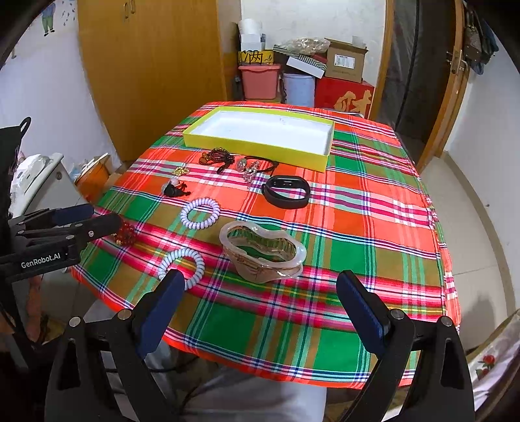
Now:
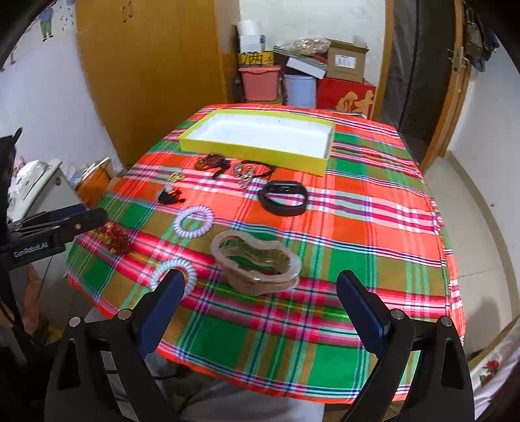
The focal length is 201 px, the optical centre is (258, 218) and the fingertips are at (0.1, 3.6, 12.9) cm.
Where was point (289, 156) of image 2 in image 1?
[291, 153]
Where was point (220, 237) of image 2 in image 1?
[228, 227]
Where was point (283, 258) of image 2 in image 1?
[288, 246]
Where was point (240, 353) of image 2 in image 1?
[249, 339]
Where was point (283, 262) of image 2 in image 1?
[288, 250]
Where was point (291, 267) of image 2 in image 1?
[296, 255]
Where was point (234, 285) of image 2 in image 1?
[241, 273]
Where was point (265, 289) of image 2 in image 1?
[271, 276]
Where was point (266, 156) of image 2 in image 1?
[268, 152]
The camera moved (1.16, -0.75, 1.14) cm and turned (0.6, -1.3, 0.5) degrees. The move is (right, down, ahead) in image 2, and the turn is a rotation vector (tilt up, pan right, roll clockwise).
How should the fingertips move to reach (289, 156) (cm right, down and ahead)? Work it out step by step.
Match in image 1: (291, 153)
Lens distortion: small
Corrected for the turn = (291, 153) rotated by (-0.6, 1.3, -0.5) degrees = (295, 155)
Shift in x = 295 - 289 = 6 px, too small to triangulate
Depth ≈ 29.2 cm
Right of the camera ≈ 4.7 cm
Down from the camera ≈ -9.3 cm
From the fingertips = (right, down, depth) - fingertips = (4.7, -9.3, 29.2) - (0.1, 3.6, 12.9) = (4.6, -12.9, 16.3) cm
Is that point where the fingertips would close? no
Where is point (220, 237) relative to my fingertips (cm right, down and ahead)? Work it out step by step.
Match in image 1: (228, 227)
Lens distortion: small
Corrected for the turn = (228, 227) rotated by (-0.6, 1.3, -0.5) degrees = (233, 229)
Shift in x = 233 - 220 = 13 px
Pixels from centre = 233 - 258 = -25 px
Depth = (focal length · move right - pixels from centre · move ahead) / shift = (201 · 1.16 - (-25) · 1.14) / 13 = (233.16 - (-28.5)) / 13 = 261.66 / 13 = 20.1 cm
Right of the camera = (x - centre x) · depth / focal length = (220 - 258) · 20.1 / 201 = -3.8 cm
Down from the camera = (y - centre y) · depth / focal length = (237 - 218) · 20.1 / 201 = 1.9 cm
From the fingertips = (right, down, depth) - fingertips = (-3.8, 1.9, 20.1) - (0.1, 3.6, 12.9) = (-3.9, -1.7, 7.2) cm
Is that point where the fingertips would close? no
